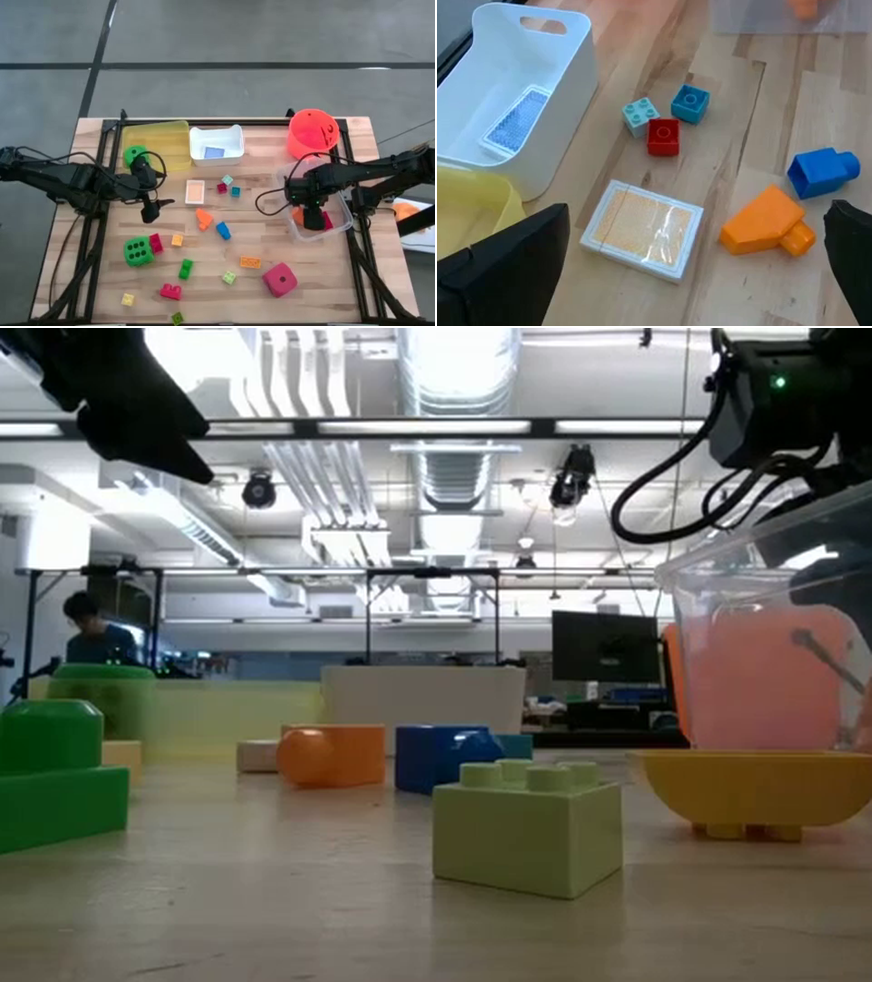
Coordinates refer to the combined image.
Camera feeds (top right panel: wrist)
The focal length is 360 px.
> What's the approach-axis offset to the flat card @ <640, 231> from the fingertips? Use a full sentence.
The forward distance from the fingertips along the tool axis to the flat card @ <640, 231> is 0.166 metres.
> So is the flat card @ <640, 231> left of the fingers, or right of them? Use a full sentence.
Measured against the claw, the flat card @ <640, 231> lies left.
